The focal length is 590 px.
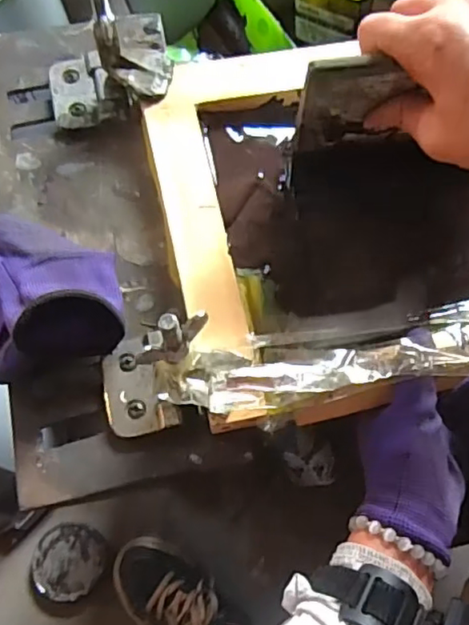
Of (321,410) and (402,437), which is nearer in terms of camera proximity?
(402,437)

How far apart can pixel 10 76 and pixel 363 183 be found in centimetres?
27.5

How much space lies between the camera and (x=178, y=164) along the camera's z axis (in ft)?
1.328

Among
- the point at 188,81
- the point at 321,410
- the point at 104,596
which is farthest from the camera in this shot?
the point at 104,596

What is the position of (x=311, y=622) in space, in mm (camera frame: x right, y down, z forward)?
(42, 168, 301)

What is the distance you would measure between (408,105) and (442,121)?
41 mm

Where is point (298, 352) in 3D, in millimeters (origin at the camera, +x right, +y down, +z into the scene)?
(35, 23, 321)

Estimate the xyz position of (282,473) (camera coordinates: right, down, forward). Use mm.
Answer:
(54, 177, 629)

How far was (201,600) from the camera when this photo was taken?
0.691 m

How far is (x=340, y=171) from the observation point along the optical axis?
0.422m

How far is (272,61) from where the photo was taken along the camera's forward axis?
44.3 cm

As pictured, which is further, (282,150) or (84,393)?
(282,150)

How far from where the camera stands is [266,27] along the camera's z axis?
96.8cm

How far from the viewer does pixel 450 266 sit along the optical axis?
0.428 meters

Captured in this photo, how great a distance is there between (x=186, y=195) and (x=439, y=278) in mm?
190

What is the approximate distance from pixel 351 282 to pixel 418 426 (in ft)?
0.376

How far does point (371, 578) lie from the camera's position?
1.016 feet

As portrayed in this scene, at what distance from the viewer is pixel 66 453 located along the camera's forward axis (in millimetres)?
354

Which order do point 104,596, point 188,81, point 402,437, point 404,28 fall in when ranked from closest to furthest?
point 404,28 < point 402,437 < point 188,81 < point 104,596

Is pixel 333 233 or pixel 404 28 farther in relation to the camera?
pixel 333 233

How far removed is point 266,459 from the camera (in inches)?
24.37

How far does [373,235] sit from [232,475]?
31.3 centimetres

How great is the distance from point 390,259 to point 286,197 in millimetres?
87
